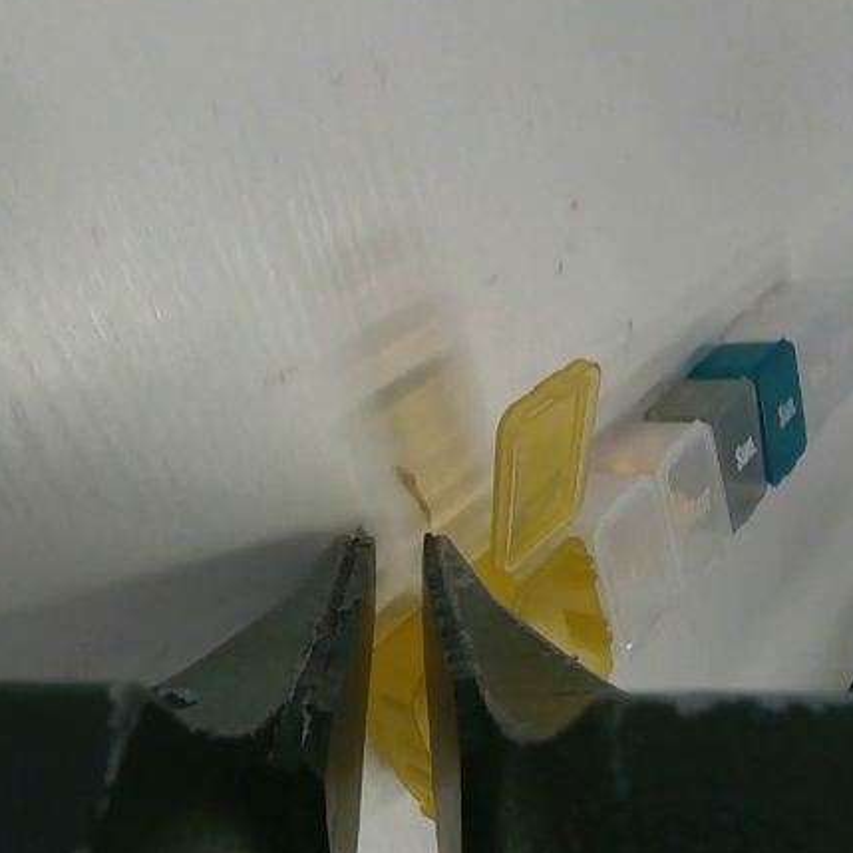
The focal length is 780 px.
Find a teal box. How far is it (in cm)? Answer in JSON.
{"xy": [766, 364], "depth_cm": 22.1}
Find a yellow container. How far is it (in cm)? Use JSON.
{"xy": [537, 569], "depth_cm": 16.2}
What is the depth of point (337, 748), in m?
0.084
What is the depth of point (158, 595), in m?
0.126
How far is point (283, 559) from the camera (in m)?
0.142
